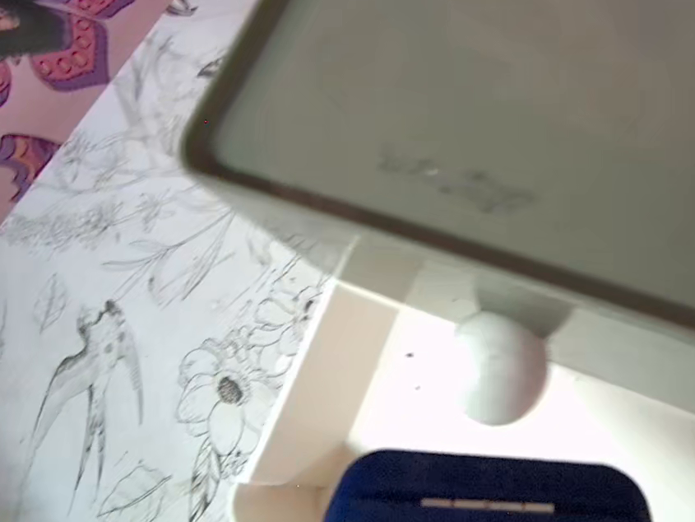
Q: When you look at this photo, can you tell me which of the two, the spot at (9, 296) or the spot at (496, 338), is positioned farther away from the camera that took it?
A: The spot at (9, 296).
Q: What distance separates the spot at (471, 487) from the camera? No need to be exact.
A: Approx. 83mm.
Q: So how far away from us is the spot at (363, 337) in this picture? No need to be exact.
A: Approx. 253mm.
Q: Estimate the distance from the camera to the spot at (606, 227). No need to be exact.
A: Approx. 109mm.
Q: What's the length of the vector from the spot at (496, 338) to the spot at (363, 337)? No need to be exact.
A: Approx. 121mm.
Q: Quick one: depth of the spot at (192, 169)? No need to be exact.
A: Approx. 171mm.
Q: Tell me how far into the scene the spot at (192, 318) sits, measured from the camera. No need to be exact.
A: Approx. 465mm.
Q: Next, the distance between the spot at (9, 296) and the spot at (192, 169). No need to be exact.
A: Approx. 481mm.
